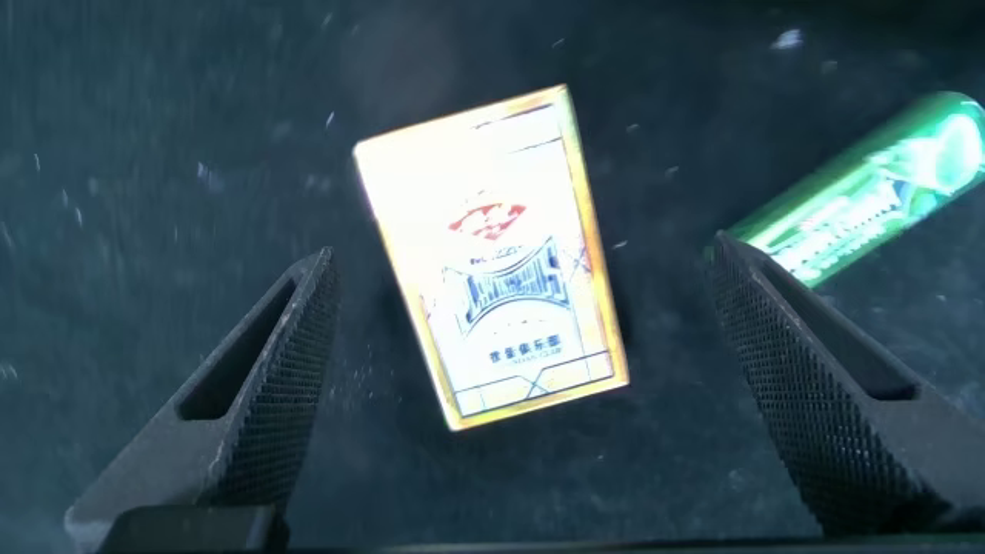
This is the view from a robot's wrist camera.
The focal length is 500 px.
How wide should I open the fingers to get around the yellow-edged card box at [493, 253]? Give it in cm. No need to be exact.
~6 cm

What distance separates the yellow-edged card box at [493, 253] from the camera? Give it in cm. No need to be exact.
~15 cm

How much length does the yellow-edged card box at [493, 253] have? Give it in cm. No need to be exact.
~10 cm

